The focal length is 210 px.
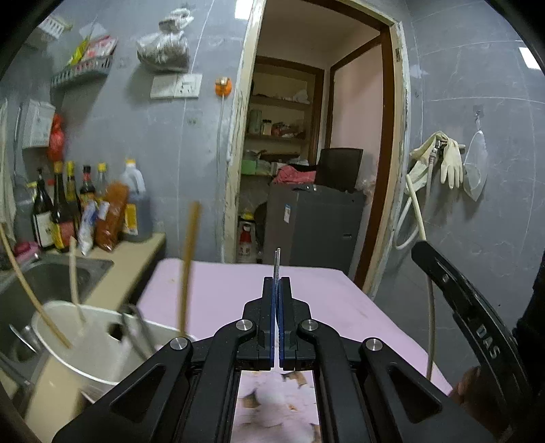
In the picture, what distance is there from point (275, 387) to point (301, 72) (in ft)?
7.617

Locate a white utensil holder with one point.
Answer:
(85,344)

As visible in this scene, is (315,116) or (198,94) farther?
(315,116)

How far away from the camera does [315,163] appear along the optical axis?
1907 millimetres

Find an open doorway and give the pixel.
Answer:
[320, 143]

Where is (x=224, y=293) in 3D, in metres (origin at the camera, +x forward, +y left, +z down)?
(0.394, 0.097, 0.126)

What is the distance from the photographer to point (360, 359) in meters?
0.063

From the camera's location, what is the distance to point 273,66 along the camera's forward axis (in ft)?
5.292

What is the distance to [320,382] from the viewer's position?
54 mm

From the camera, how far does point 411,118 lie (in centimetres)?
72.4

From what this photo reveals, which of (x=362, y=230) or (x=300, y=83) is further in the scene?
(x=300, y=83)

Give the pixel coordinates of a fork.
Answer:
(278, 264)

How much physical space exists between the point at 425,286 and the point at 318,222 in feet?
2.289

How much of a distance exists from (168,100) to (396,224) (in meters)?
1.067

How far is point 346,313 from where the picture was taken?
0.374 metres

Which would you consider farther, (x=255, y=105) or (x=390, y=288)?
(x=255, y=105)

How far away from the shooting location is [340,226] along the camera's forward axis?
1.269m

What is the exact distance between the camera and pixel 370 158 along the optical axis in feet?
3.901

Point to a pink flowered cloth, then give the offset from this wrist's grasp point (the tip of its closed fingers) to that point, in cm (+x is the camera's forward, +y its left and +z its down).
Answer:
(326,300), offset (28.3, -11.2, 11.3)

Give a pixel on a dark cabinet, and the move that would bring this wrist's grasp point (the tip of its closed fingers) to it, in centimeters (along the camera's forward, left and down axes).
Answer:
[306,222], offset (104.4, -18.6, -8.0)

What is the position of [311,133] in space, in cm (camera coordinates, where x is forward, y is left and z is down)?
(186.7, -37.0, -94.3)

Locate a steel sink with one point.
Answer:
[51, 276]

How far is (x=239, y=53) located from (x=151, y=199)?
0.594m
